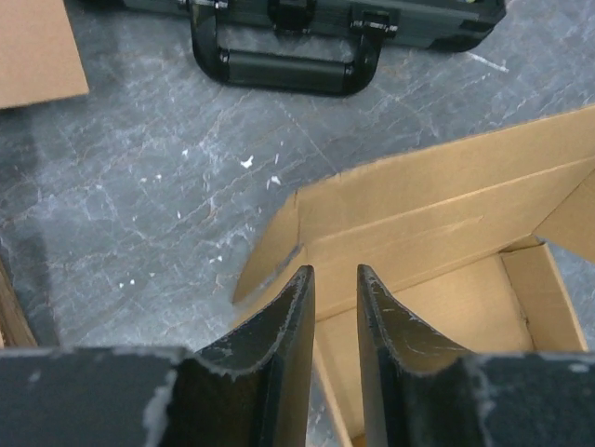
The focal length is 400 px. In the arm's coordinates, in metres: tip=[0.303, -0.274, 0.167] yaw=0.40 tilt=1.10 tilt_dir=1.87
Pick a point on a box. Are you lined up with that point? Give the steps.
Box: at (436, 214)
Spot straight below the gripper: (296, 292)
Gap right in the image ≈ 0.057 m
Gap up in the image ≈ 0.034 m
Image right, in the arm's axes = (cos(yaw), sin(yaw)) = (cos(0.40), sin(0.40)) = (0.921, 0.389)
Image up, in the arm's axes = (-sin(yaw), cos(yaw)) = (-0.389, 0.921)
Move = gap right × image right + gap up × image up = 0.057 × (0.921, 0.389) + 0.034 × (-0.389, 0.921) = (0.039, 0.053) m
New position = tip + move = (0.303, -0.274) + (0.039, 0.053) = (0.342, -0.221) m
Distance to move = √(0.039² + 0.053²) = 0.066 m
Lined up (within 0.02 m)? 0.066 ≥ 0.02, so no
